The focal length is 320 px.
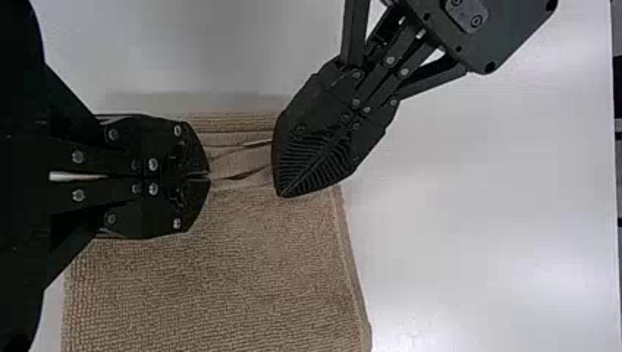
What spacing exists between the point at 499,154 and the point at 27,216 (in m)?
0.39

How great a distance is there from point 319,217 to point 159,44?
0.558 feet

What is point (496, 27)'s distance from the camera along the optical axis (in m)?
0.15

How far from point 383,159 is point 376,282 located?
11.3cm

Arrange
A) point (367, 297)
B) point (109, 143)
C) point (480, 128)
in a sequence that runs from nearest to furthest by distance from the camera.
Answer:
point (109, 143)
point (367, 297)
point (480, 128)

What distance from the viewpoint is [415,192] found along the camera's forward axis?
30.7 centimetres

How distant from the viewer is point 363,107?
0.596 ft

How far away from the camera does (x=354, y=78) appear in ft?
0.56

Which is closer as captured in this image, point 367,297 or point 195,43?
point 195,43

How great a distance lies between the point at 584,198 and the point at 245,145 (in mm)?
441

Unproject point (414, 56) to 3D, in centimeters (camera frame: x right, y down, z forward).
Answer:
(5.2, -6.2, 16.6)

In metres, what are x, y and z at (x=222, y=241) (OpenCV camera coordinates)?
(-0.064, 0.046, 0.217)

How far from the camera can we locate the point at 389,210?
29.6cm

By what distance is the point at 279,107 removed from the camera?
25.6cm

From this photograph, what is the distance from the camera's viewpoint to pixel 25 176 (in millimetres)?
102

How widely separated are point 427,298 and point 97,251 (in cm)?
28.2

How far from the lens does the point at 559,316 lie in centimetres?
39.3

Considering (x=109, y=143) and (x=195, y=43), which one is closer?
(x=109, y=143)

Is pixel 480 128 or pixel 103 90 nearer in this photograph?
pixel 103 90

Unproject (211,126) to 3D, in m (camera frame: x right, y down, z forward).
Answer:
(-0.075, -0.035, 0.231)

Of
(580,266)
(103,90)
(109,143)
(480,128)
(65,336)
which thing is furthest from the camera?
(580,266)

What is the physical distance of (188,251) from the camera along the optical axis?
0.682 feet

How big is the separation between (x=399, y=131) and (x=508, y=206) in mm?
168
